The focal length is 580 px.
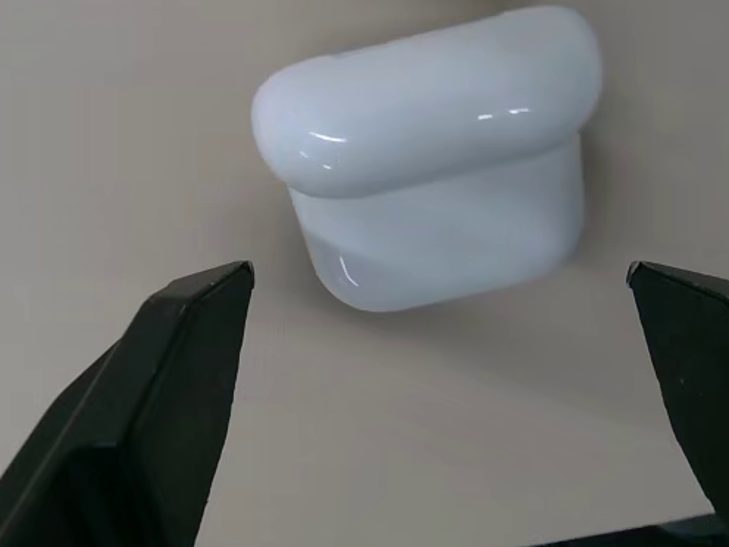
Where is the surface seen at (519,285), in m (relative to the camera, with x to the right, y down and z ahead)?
(0.031, 0.003, 0.115)

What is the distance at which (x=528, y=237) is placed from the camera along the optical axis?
104 mm

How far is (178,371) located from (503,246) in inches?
2.37

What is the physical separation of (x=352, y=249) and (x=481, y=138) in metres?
0.032

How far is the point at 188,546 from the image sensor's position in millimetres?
74

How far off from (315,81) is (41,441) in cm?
5.7

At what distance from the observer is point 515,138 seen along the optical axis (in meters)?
0.085

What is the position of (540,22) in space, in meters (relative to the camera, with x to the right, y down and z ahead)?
(0.025, -0.036, 0.081)

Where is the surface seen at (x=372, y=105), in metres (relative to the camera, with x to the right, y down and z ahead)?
(0.001, -0.024, 0.081)

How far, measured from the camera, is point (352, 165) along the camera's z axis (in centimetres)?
8.6

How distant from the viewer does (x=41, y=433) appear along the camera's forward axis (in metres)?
0.064

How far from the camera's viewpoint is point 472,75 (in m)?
0.080

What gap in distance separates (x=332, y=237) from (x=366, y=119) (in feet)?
0.093

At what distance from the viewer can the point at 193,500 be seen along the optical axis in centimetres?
7.5

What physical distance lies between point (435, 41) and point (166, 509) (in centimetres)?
7.0

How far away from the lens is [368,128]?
0.269ft

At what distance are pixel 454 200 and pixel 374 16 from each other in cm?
3.4

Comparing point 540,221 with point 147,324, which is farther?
point 540,221

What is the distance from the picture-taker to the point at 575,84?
0.081m
